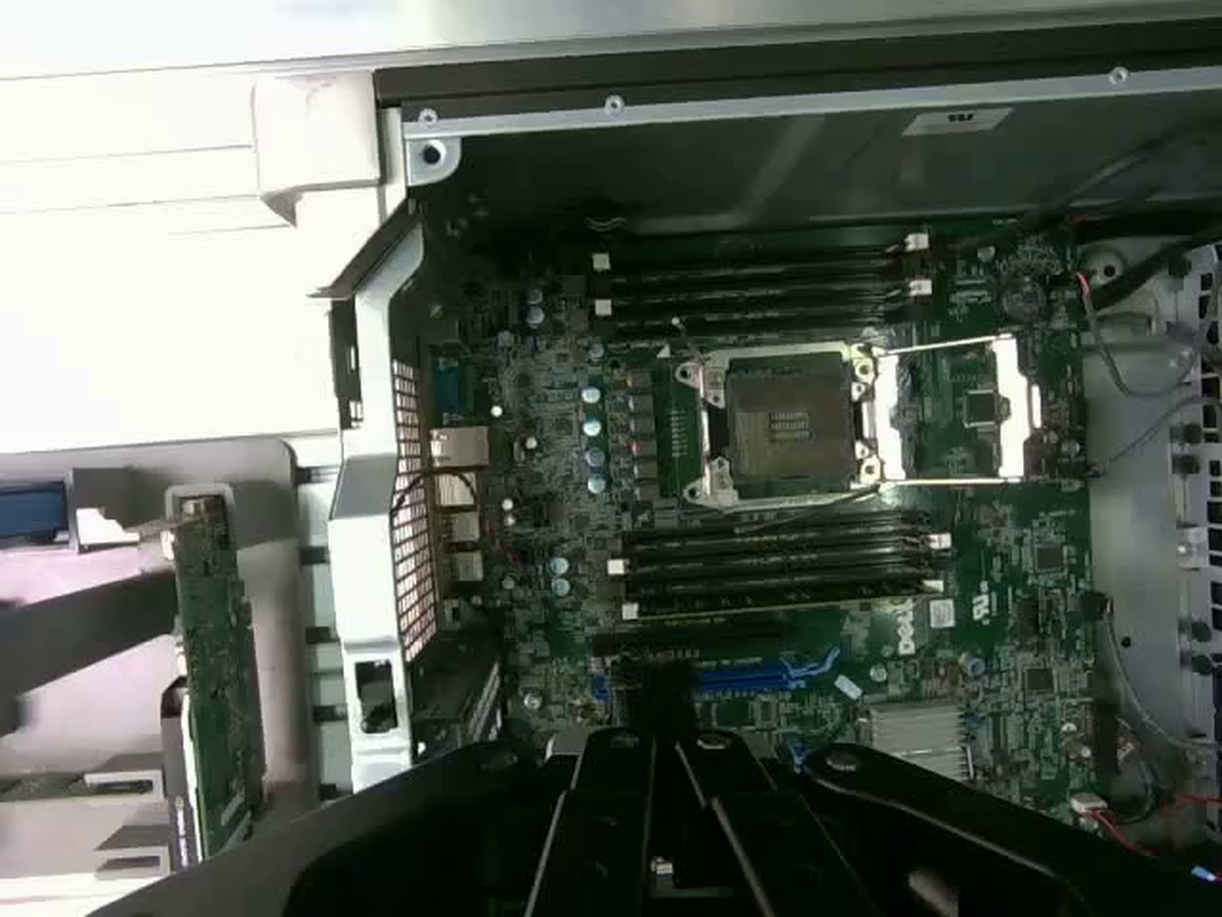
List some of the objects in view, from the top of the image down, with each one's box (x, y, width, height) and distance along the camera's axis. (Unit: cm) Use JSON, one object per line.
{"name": "green computer motherboard", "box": [428, 225, 668, 593], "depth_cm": 35.1}
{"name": "green expansion card", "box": [162, 495, 101, 372], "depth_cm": 30.1}
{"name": "silver heatsink", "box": [867, 701, 101, 80], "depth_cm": 35.4}

